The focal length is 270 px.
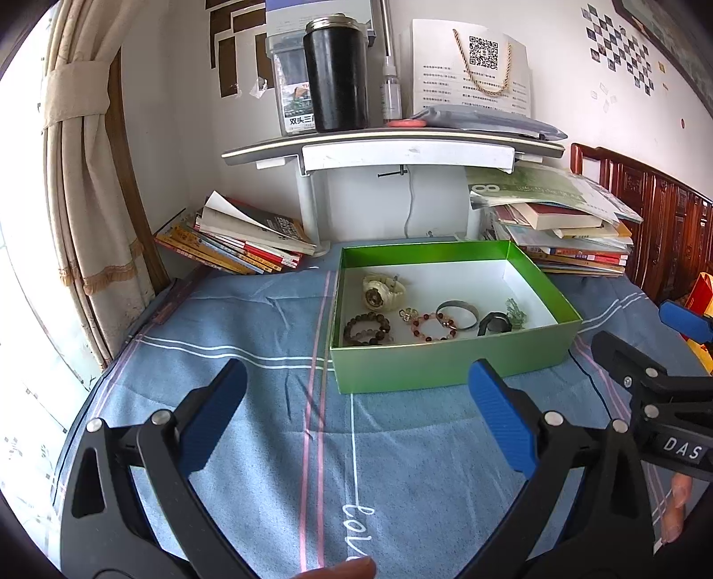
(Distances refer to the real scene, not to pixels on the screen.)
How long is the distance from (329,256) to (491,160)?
1.180 feet

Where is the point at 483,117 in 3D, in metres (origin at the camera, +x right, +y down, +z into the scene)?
(0.167, -0.218, 0.285)

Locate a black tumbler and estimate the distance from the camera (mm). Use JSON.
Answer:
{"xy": [336, 74], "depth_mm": 252}

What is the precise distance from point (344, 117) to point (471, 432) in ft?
1.21

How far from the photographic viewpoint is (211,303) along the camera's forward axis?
16.79 inches

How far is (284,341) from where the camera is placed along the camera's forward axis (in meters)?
0.34

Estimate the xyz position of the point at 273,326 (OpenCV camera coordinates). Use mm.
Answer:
(-117, 63, 373)

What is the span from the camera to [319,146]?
0.26 m

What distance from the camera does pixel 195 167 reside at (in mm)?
514

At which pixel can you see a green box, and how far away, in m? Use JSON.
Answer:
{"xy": [446, 363], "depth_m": 0.244}

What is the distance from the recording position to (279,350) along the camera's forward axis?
0.33m

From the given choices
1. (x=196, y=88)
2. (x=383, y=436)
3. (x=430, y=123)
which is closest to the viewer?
(x=383, y=436)

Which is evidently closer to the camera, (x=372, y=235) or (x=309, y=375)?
(x=309, y=375)

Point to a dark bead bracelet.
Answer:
[367,328]

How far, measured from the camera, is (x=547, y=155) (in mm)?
271

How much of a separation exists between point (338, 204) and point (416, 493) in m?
0.55

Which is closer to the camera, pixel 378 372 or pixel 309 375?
pixel 378 372

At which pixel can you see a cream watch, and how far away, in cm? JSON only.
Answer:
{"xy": [381, 291], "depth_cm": 36.2}

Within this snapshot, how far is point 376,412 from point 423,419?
4.8 centimetres

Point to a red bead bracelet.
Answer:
[431, 326]

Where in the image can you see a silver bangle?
(458, 309)

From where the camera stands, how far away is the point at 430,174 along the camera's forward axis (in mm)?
546

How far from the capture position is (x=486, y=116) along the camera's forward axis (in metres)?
0.28
